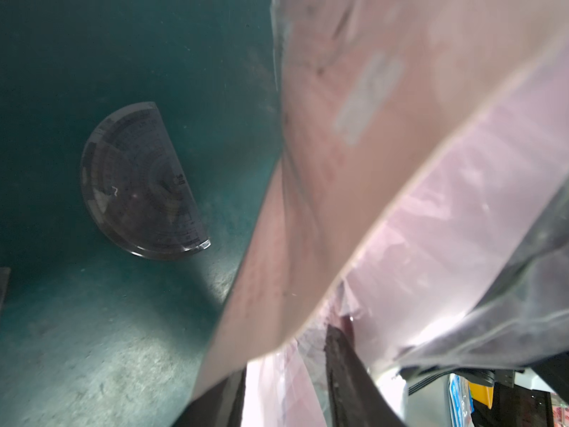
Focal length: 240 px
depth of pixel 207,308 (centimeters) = 17.7
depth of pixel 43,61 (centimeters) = 12.0
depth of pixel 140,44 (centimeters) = 15.0
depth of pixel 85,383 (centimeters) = 12.9
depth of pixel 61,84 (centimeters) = 12.4
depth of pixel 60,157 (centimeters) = 12.4
